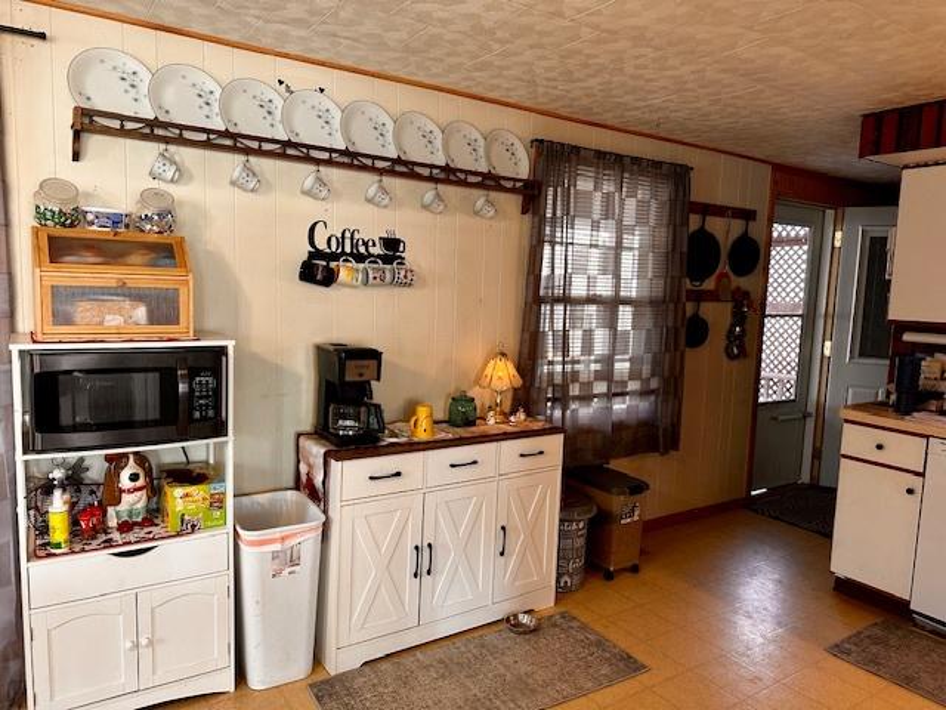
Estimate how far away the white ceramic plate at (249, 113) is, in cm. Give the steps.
Edges: (219, 106), (282, 106)
True size ≈ 25.2 cm
Apparent size = 282 - 219 = 63 px
Focal length ≈ 660 px
Distance from the camera = focal length · true size / apparent size = 660 · 25.2 / 63 = 264.0 cm
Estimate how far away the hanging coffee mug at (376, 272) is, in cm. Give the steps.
Edges: (362, 270), (392, 270)
True size ≈ 13.3 cm
Apparent size = 392 - 362 = 30 px
Distance from the camera = focal length · true size / apparent size = 660 · 13.3 / 30 = 292.6 cm
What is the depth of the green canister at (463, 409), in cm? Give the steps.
Edges: (462, 391), (462, 426)
True size ≈ 16.7 cm
Apparent size = 426 - 391 = 35 px
Distance from the camera = focal length · true size / apparent size = 660 · 16.7 / 35 = 314.9 cm
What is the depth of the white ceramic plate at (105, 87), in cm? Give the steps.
Edges: (67, 77), (151, 77)
True size ≈ 30.1 cm
Apparent size = 151 - 67 = 84 px
Distance from the camera = focal length · true size / apparent size = 660 · 30.1 / 84 = 236.5 cm
